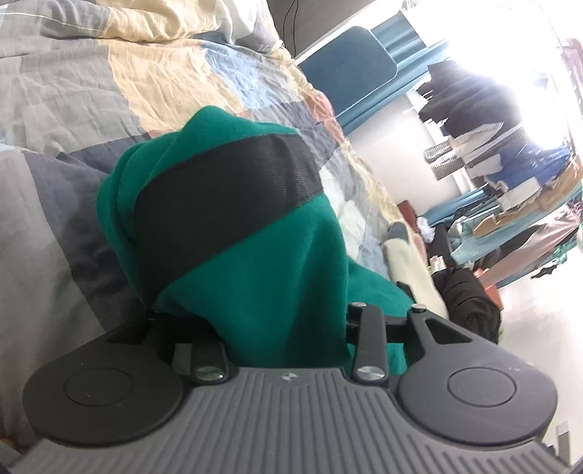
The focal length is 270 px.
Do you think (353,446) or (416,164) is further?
(416,164)

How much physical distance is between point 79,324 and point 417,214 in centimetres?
291.6

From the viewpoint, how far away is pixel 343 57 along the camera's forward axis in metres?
1.304

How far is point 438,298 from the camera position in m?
0.713

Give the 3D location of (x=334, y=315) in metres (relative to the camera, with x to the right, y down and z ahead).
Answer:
(0.015, 0.029, 0.091)

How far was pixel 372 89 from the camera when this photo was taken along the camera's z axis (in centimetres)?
133.8

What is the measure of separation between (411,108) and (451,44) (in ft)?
2.449

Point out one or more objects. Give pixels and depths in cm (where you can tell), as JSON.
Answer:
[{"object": "wide black ribbed band", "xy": [226, 197]}, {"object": "patchwork quilt", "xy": [120, 91], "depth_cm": 26.6}]

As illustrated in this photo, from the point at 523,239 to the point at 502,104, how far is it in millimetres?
1103

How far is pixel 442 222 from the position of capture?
2447 millimetres

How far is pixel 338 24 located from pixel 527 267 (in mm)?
2058

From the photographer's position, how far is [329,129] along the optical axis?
78.6 cm

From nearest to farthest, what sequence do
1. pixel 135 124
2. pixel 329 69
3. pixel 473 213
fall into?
pixel 135 124, pixel 329 69, pixel 473 213

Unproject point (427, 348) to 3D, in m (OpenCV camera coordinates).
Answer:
(0.040, 0.035, 0.069)

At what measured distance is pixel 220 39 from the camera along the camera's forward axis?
1.700ft

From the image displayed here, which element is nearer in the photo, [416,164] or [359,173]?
[359,173]

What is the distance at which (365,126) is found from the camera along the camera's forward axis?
238.5 cm

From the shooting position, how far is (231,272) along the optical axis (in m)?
0.080
